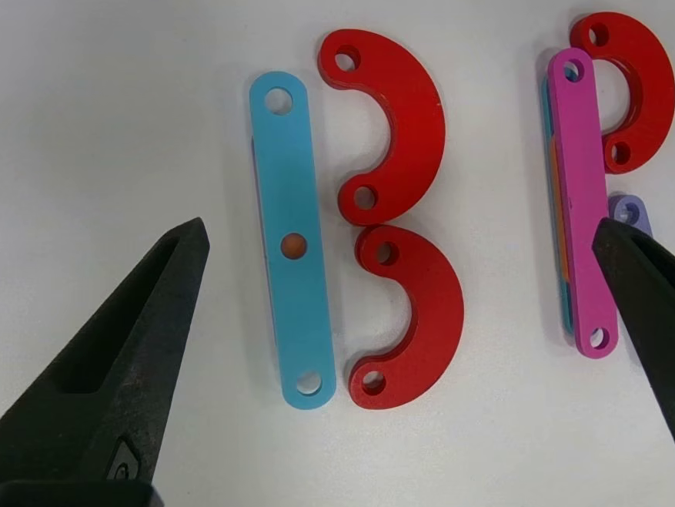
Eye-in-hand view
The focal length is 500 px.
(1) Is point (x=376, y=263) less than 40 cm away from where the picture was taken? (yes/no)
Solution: yes
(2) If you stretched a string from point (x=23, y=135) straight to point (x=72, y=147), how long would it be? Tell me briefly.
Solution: Around 1.5 cm.
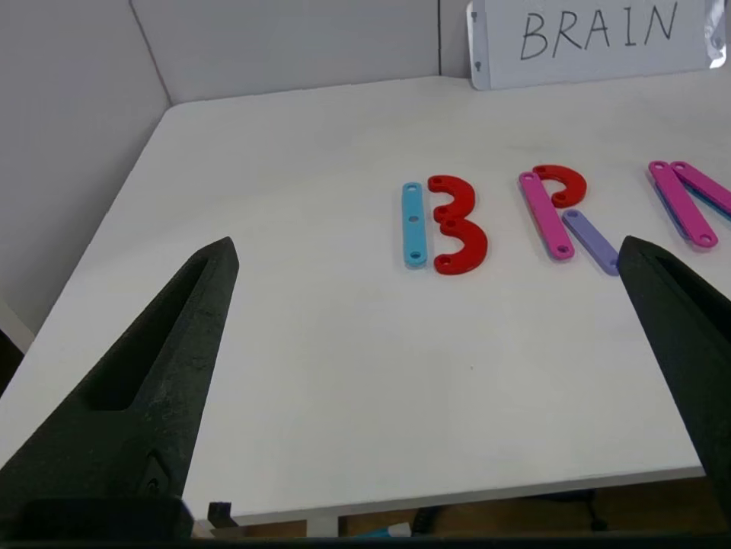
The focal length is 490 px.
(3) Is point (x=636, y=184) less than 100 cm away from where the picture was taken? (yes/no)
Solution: yes
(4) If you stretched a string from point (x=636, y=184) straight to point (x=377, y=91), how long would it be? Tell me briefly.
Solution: Around 36.1 cm.
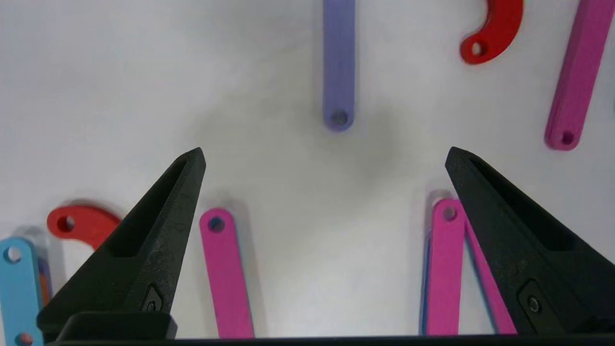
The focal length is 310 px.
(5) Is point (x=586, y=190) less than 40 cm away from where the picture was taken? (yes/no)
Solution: yes
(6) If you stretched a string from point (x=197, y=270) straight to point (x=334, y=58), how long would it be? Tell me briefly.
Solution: Around 15.4 cm.
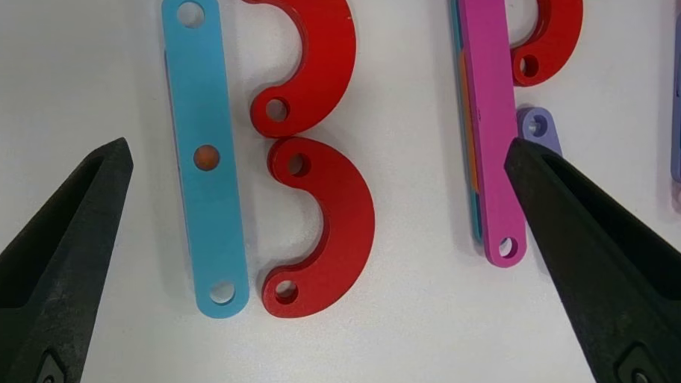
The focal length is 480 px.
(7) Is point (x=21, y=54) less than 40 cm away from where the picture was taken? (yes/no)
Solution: yes
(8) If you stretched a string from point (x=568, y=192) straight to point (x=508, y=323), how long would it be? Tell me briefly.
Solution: Around 15.7 cm.
